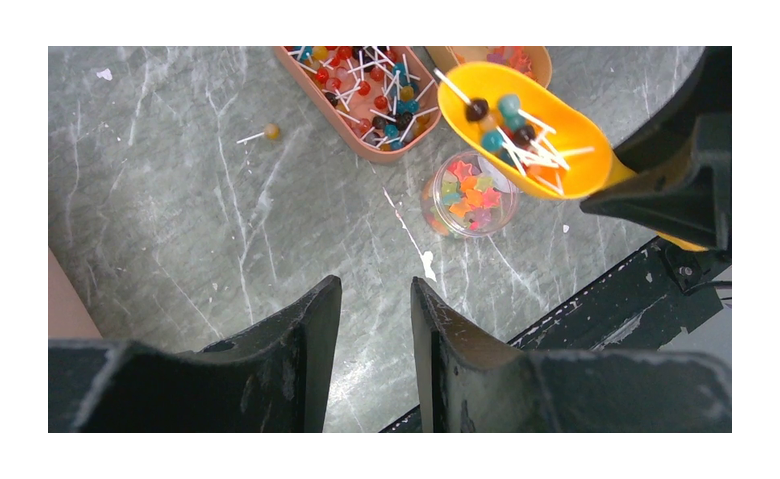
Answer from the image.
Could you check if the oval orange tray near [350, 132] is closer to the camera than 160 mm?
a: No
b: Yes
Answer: a
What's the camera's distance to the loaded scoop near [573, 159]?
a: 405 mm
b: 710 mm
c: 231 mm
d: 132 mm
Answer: c
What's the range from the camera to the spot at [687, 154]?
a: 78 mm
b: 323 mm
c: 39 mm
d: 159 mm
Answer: d
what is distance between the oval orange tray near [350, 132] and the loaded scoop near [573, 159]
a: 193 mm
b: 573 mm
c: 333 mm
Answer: a
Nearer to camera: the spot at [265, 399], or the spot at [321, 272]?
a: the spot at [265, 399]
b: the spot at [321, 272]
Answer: a
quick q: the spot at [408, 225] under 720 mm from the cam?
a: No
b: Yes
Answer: b
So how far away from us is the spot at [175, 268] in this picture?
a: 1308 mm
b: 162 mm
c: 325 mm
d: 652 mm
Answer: c
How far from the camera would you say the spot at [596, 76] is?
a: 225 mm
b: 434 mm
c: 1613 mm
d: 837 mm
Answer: b
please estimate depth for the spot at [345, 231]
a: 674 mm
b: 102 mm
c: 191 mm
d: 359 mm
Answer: d
